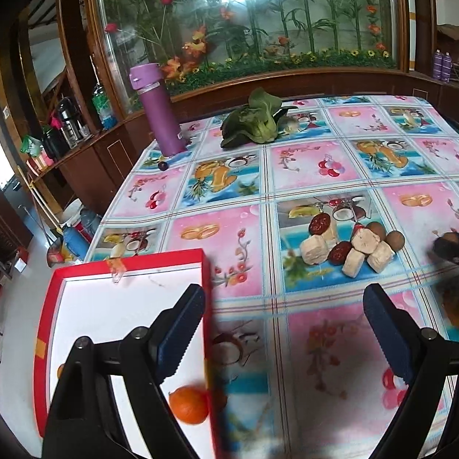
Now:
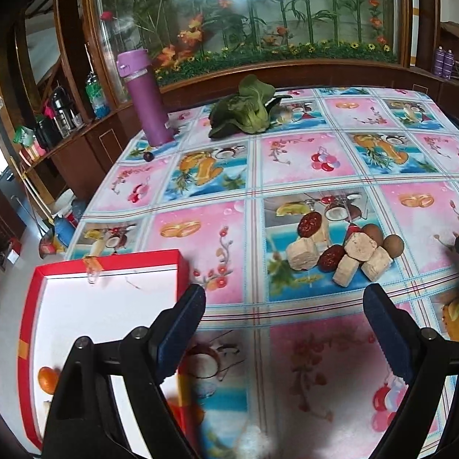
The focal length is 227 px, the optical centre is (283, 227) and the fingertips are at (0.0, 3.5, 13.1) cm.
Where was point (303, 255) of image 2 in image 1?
[315, 249]
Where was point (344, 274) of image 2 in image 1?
[352, 265]
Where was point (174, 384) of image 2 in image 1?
[201, 371]
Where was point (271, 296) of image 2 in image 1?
[287, 288]
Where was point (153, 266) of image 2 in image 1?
[176, 264]
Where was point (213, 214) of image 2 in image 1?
[230, 217]
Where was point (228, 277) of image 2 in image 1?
[247, 273]
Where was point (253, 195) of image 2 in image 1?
[267, 200]
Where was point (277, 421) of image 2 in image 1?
[296, 401]
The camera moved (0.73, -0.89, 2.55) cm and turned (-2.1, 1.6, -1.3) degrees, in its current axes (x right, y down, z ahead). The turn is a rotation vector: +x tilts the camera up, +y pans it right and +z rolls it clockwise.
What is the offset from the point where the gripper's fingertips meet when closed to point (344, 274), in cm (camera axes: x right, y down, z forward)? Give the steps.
Match in image 1: (352, 265)
Lens distortion: small
Without the rotation = (352, 265) rotated by (2.1, -1.6, 1.3) degrees = (344, 258)
Disparity in y = 258 - 274 = -16 px
Pixels from centre = 258 - 227 = 31 px
Depth = (focal length * move down - pixels from centre * move ahead) / disparity = (227 * (-0.89) - 31 * 2.55) / (-16) = (-202.03 - 79.05) / (-16) = -281.08 / (-16) = 17.6 cm
Right of the camera ~ 5.0 cm
Down from the camera ~ 3.8 cm
Offset = (right, down, depth) - fingertips = (5.0, 3.8, 17.6) - (0.0, 3.5, 13.1) = (5.0, 0.3, 4.5) cm
Between the fingers? no
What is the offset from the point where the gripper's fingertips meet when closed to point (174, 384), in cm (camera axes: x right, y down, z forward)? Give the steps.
Match in image 1: (201, 371)
Lens distortion: too large to triangulate
Depth by eye ~ 13.4 cm
Right of the camera ~ -8.8 cm
Down from the camera ~ 12.7 cm
Offset = (right, down, depth) - fingertips = (-8.8, 12.7, 13.4) - (0.0, 3.5, 13.1) = (-8.8, 9.2, 0.3) cm
Between the fingers? no
